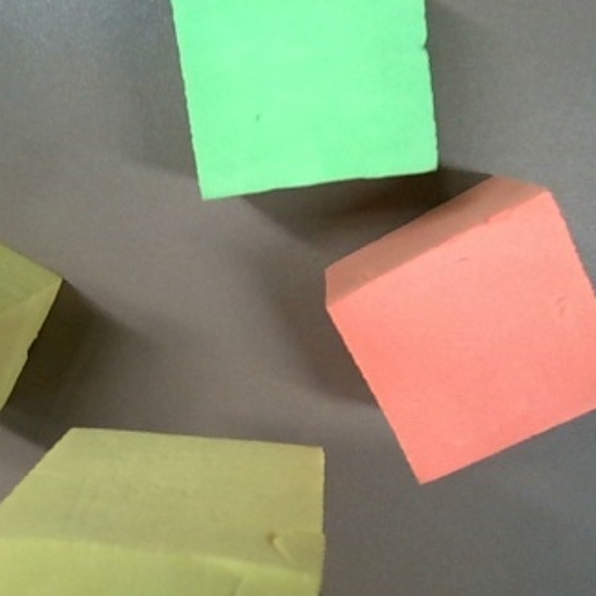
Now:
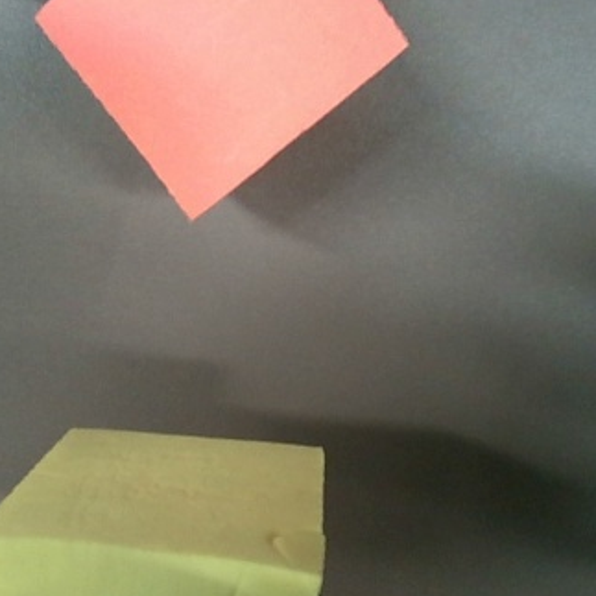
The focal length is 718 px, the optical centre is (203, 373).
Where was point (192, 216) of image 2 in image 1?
[422, 482]
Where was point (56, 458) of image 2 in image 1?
moved
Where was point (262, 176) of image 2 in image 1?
hidden
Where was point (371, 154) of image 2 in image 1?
hidden
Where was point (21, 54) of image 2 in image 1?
[248, 266]
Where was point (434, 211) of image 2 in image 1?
[584, 457]
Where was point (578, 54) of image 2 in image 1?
out of view
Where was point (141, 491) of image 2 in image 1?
moved
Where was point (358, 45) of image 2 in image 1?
out of view
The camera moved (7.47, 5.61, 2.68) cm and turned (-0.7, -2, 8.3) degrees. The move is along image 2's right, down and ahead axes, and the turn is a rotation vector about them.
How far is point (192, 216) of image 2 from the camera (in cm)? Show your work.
Match in image 1: (422, 482)
Lens distortion: small
Corrected for the turn = (422, 482) rotated by (0.7, 2, -8.3) degrees = (462, 439)
Parallax in x = 462 − 192 = 270 px
Pixels from centre = 462 − 203 = 259 px
Depth = (focal length × move right − pixels from centre × move ahead) / parallax = (718 × 7.47 − 259 × 2.68) / 270 = (5363.46 − 694.12) / 270 = 4669.34 / 270 = 17.3 cm
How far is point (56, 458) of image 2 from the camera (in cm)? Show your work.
Match in image 1: it moved, so can't triangulate
Depth by eye ≈ 15.8 cm
